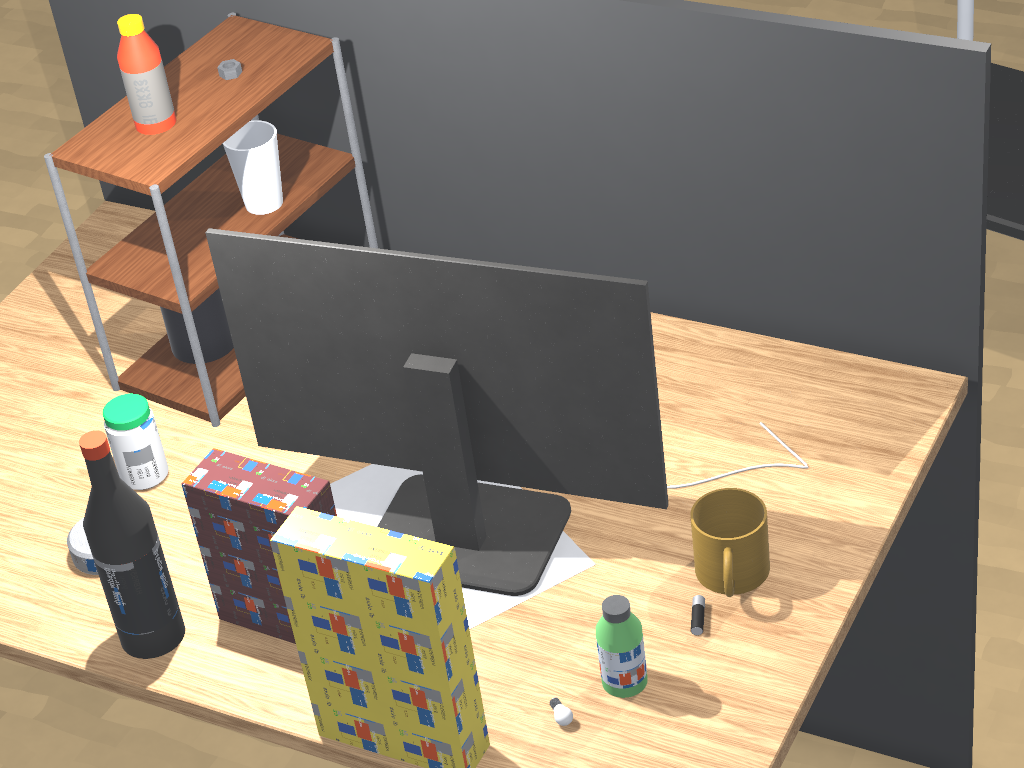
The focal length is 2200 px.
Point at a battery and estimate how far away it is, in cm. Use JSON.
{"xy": [697, 615], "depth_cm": 245.6}
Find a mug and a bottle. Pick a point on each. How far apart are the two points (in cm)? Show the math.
Mug: pixel (730, 541), depth ≈ 244.3 cm
Bottle: pixel (621, 649), depth ≈ 234.5 cm
Offset across the image ≈ 16.6 cm
Depth offset = 244.3 - 234.5 = 9.8 cm
Straight-line distance = √(offset across the image² + depth offset²) = √(16.6² + 9.8²) = 19.3 cm
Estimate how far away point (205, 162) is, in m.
3.149
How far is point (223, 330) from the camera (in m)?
2.908
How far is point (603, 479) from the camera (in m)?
2.475
